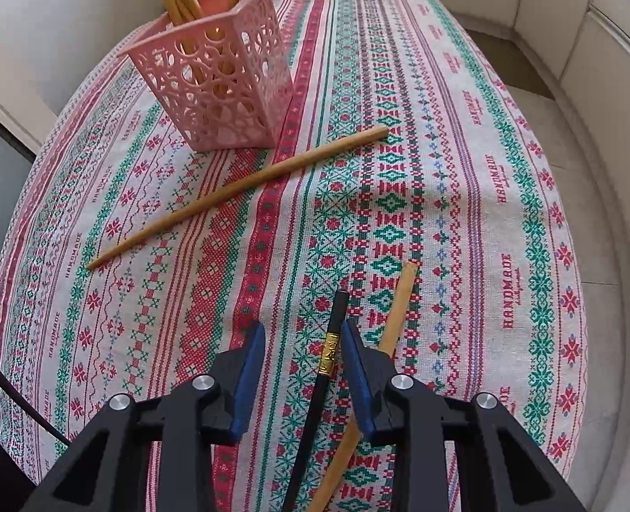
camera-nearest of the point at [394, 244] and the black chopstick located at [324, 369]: the black chopstick located at [324, 369]
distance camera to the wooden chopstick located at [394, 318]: 12.2 centimeters
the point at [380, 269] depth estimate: 13.5 centimeters
